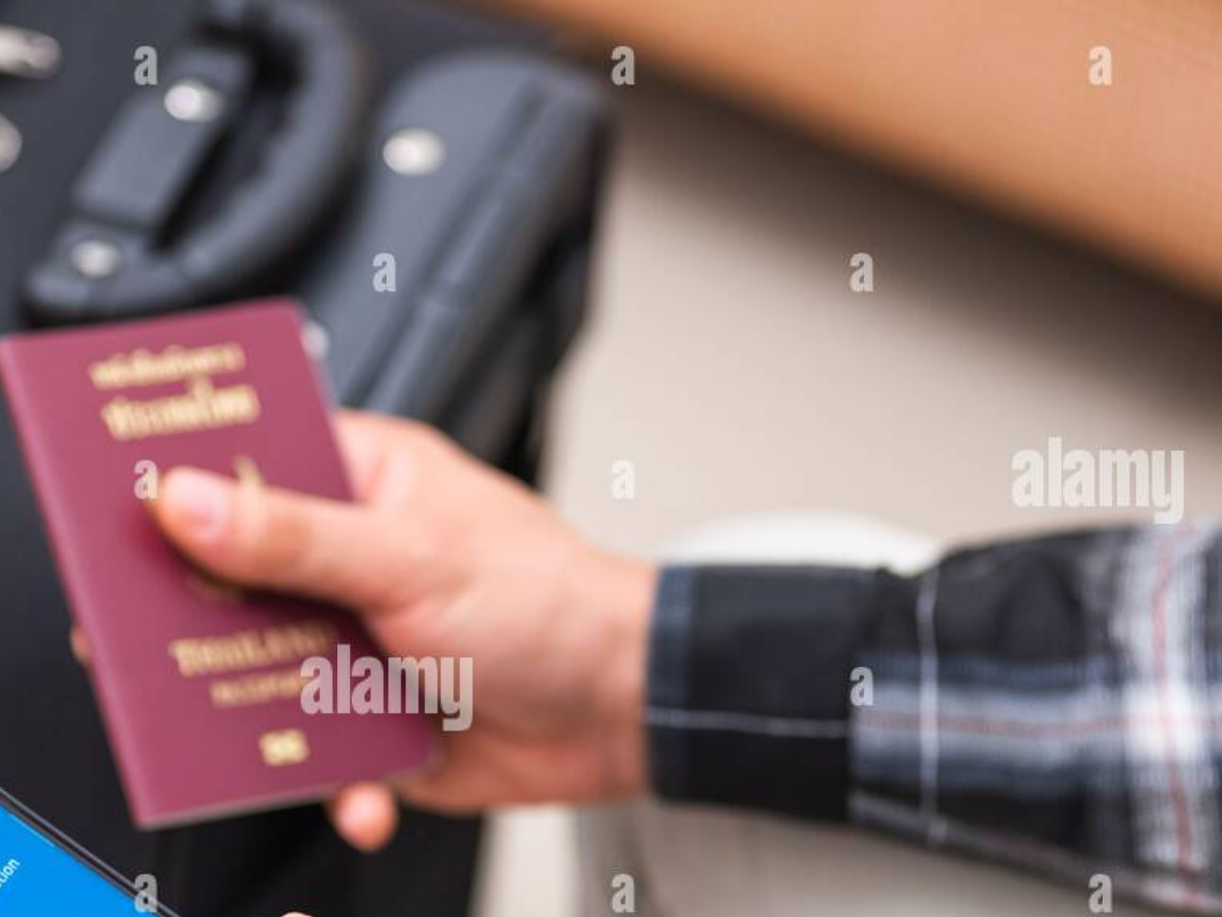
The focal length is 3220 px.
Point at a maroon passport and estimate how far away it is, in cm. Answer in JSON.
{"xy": [153, 600], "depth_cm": 77.6}
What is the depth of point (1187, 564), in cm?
77.0
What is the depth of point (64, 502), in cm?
76.8
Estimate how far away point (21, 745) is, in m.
0.77
